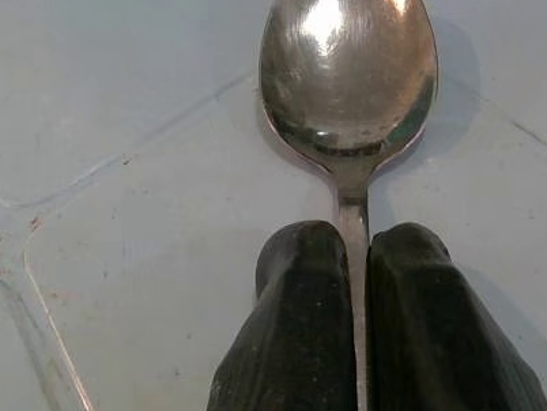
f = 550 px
[INFO] Euclidean the spoon at <349, 51>–pixel <218, 320> (centimeters): 6.6
